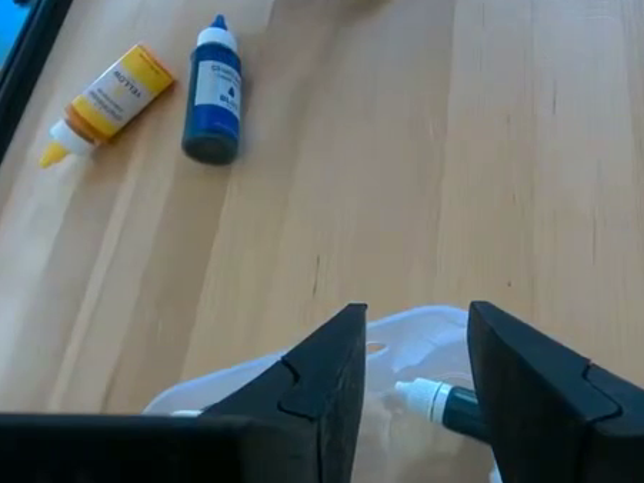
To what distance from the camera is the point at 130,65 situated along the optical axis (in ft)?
1.137

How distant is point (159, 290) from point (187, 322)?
0.109ft

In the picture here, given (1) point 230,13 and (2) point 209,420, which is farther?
(1) point 230,13

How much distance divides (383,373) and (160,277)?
16.0 centimetres

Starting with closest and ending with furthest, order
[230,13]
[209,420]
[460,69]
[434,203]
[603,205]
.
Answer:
[209,420], [603,205], [434,203], [460,69], [230,13]

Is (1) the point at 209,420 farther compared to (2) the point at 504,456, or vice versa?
(2) the point at 504,456

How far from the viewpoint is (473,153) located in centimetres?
25.0

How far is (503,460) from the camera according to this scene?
8.1 cm

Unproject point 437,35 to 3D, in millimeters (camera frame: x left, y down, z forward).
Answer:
(-74, -132, 290)

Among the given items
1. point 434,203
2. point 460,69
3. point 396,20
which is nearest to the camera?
point 434,203

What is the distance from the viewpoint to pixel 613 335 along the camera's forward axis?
19.2 centimetres

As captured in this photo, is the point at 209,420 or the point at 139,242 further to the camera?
the point at 139,242

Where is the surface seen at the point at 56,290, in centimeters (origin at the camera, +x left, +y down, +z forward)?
(18.4, 3.4, 33.6)

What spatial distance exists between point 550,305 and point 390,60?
0.184 metres

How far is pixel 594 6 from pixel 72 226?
0.377 m

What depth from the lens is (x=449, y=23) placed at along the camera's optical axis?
290mm

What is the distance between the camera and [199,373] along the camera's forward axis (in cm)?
26.6

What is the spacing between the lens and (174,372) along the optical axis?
273mm

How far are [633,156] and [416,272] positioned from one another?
0.400ft

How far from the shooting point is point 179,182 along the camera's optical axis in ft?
1.081

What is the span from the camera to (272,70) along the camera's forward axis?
336 millimetres

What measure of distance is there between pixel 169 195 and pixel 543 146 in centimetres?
24.1

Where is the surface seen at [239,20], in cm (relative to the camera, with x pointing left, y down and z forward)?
(6.5, -17.5, 37.1)
